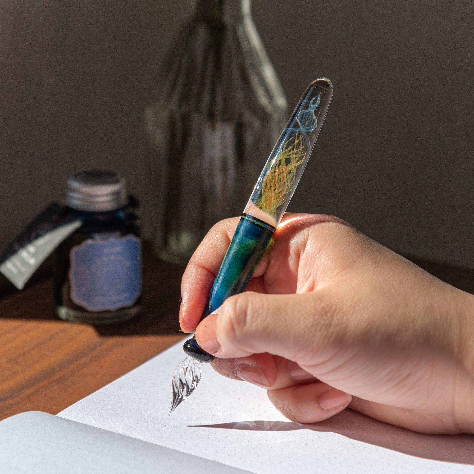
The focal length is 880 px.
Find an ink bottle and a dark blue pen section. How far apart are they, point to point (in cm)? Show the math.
Ink bottle: pixel (99, 252), depth ~ 40.0 cm
Dark blue pen section: pixel (235, 270), depth ~ 30.7 cm
Gap across the image ~ 6.2 cm
Depth gap = 40.0 - 30.7 = 9.3 cm
Straight-line distance = sqrt(gap across the image**2 + depth gap**2) = sqrt(6.2**2 + 9.3**2) = 11.2 cm
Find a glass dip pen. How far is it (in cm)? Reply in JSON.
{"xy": [259, 221], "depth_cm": 30.6}
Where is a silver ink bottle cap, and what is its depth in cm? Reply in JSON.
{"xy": [95, 191], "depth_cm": 40.0}
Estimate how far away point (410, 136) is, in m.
0.493
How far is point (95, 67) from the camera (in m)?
0.510
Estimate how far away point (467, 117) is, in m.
0.475
